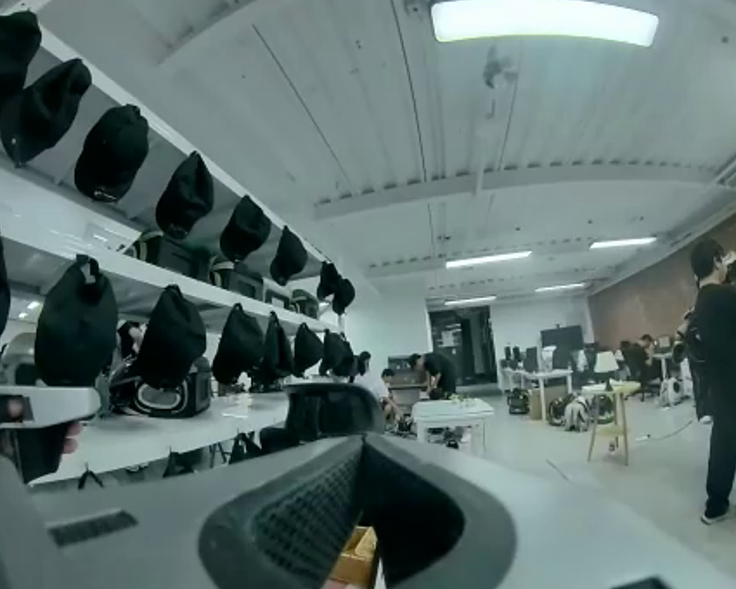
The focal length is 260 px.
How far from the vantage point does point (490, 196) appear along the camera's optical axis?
2.639 meters

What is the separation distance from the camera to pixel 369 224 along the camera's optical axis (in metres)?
3.186

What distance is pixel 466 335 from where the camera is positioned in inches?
184.31

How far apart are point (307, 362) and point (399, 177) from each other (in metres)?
2.010

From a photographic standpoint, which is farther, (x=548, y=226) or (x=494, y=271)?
(x=494, y=271)

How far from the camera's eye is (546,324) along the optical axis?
4.057m

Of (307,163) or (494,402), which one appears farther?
(494,402)

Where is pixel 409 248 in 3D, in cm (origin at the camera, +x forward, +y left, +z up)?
(392.6, -63.3, 70.3)

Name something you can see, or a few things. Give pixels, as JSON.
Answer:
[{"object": "basket", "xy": [352, 555]}]

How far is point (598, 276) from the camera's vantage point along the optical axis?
3683 millimetres

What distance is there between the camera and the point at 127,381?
2.198 feet

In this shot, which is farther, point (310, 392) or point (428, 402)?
point (428, 402)

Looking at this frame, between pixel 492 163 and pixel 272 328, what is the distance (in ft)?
7.853

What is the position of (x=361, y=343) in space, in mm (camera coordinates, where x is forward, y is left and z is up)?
(4921, 133, -947)

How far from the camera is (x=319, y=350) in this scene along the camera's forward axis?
3.808 ft

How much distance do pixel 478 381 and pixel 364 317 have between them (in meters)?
2.492

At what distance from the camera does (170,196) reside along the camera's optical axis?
1.833ft

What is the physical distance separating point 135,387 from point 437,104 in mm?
2295
